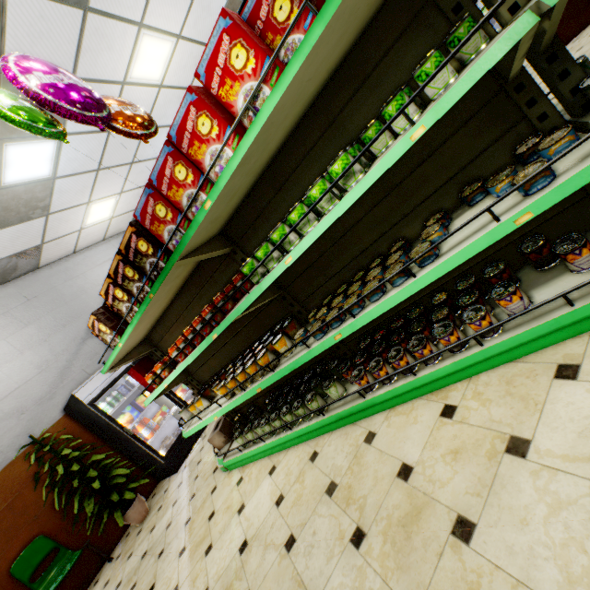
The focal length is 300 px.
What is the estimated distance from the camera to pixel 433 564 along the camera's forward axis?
50.5 inches

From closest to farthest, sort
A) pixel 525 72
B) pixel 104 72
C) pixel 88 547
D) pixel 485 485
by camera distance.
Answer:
1. pixel 485 485
2. pixel 525 72
3. pixel 104 72
4. pixel 88 547

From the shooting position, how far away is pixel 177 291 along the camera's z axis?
10.2ft

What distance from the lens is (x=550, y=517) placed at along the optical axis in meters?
1.10

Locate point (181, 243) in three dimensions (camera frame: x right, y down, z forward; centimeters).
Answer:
(-77, -35, 200)

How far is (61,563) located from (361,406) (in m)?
5.64

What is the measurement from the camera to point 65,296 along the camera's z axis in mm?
6668

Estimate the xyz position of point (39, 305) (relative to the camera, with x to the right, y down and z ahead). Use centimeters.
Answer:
(-541, 22, 624)

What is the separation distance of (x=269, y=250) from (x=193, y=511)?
11.7 feet

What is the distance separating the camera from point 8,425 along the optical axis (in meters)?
5.00

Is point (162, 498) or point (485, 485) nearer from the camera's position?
point (485, 485)

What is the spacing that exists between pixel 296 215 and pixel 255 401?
9.05 ft

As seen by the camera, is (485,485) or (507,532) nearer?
(507,532)

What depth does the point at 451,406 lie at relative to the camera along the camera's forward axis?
1.81 meters

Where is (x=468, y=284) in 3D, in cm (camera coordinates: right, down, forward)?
(118, -7, 200)

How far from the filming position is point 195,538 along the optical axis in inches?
121

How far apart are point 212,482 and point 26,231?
5560 mm

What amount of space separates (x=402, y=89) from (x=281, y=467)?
3067 millimetres

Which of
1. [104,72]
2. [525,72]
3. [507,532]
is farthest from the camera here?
[104,72]

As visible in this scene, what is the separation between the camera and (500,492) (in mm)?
1284

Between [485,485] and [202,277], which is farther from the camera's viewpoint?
[202,277]

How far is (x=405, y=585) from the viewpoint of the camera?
4.29 ft

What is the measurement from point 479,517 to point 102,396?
6582 mm
